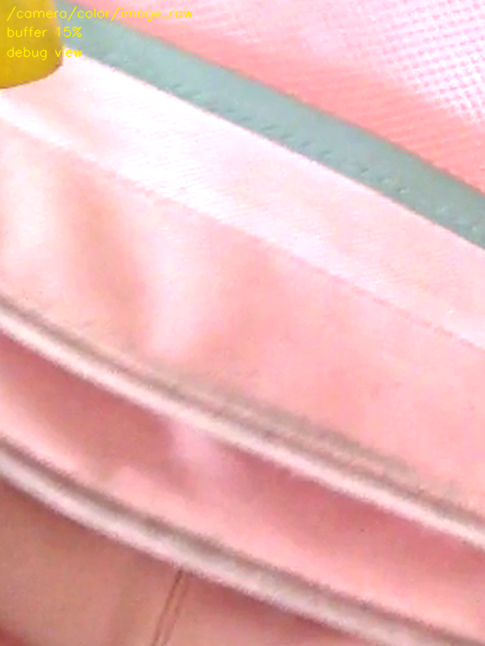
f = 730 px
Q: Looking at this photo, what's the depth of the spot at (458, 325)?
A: 5.2 inches
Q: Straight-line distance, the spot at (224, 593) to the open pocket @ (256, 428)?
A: 1.4 inches
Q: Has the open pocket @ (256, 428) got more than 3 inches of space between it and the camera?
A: yes
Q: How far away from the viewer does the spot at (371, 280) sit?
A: 5.2 inches
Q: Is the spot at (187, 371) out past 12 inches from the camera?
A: no
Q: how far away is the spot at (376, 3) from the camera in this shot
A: 5.9 inches
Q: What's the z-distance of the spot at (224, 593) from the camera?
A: 5.3 inches
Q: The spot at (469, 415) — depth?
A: 5.0 inches
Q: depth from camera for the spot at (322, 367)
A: 5.0 inches
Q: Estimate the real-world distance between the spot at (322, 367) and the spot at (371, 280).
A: 0.7 inches
